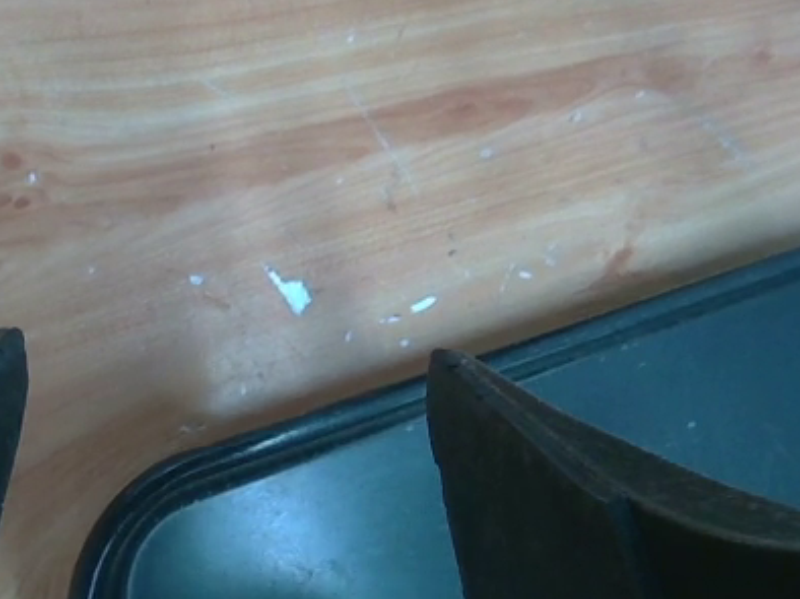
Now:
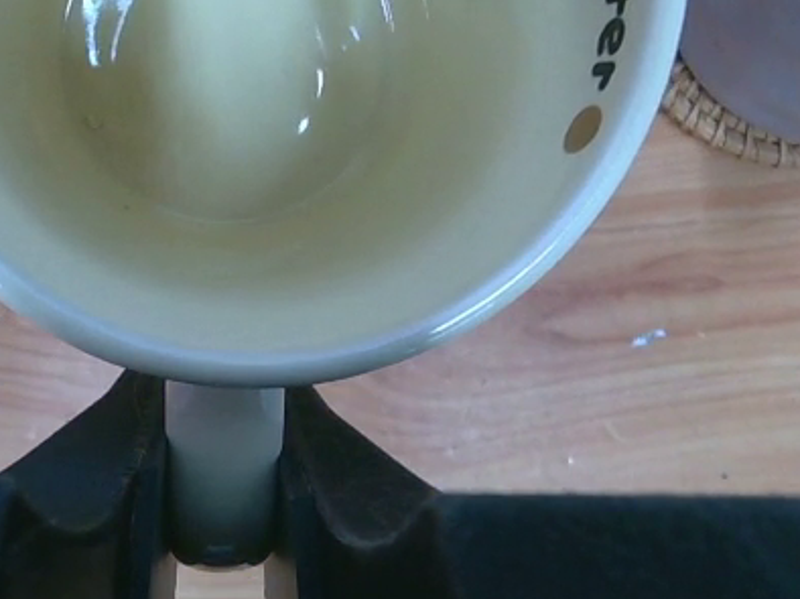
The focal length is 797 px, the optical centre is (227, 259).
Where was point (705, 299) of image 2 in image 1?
out of view
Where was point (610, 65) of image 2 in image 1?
out of view
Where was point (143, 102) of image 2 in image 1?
out of view
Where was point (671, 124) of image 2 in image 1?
out of view
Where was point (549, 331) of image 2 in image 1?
out of view
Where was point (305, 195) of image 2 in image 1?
out of view
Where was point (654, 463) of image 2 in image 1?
out of view
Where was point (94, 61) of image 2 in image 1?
out of view
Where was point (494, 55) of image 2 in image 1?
out of view
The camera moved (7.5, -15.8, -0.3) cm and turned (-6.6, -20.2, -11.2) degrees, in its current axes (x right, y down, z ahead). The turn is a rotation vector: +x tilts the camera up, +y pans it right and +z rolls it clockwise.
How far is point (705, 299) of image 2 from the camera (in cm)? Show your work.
Same point in image 1: out of view, so can't triangulate
Estimated depth ≈ 20.2 cm
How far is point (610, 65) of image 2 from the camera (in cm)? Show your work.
Same point in image 1: out of view, so can't triangulate
Estimated depth ≈ 9.0 cm
